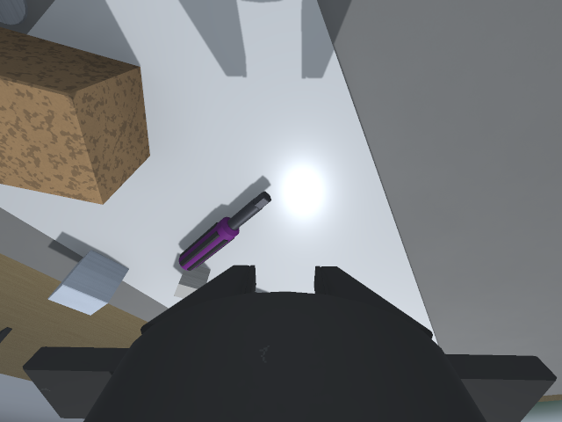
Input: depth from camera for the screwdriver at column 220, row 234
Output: 18.4cm.
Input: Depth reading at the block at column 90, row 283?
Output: 21.5cm.
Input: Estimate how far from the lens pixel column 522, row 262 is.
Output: 22.3cm.
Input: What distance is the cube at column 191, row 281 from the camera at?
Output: 22.6cm.
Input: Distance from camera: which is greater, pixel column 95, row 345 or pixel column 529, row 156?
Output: Pixel column 95, row 345.
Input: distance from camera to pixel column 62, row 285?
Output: 20.1cm.
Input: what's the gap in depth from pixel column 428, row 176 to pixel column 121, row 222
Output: 3.8cm.
